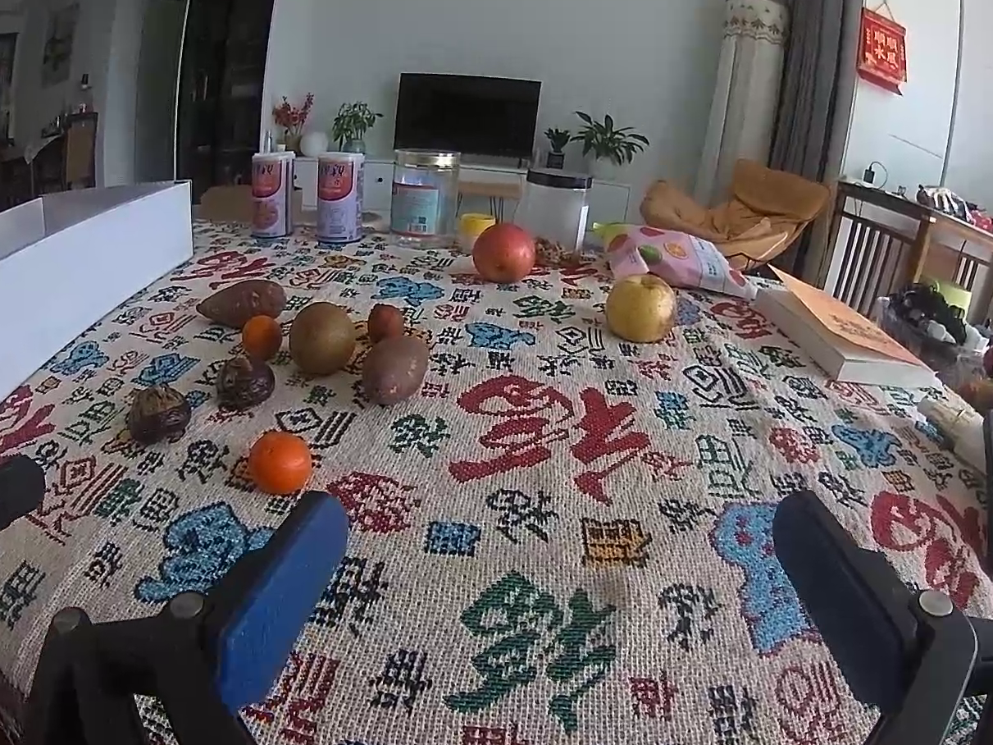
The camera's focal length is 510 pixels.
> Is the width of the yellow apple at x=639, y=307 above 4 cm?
yes
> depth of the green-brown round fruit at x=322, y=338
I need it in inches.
12.1 in
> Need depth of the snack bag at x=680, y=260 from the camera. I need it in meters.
0.603 m
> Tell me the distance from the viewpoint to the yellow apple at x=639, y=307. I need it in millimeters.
431 mm
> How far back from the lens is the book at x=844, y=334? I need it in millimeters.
447 mm
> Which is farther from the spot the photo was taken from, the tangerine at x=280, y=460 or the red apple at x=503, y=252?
the red apple
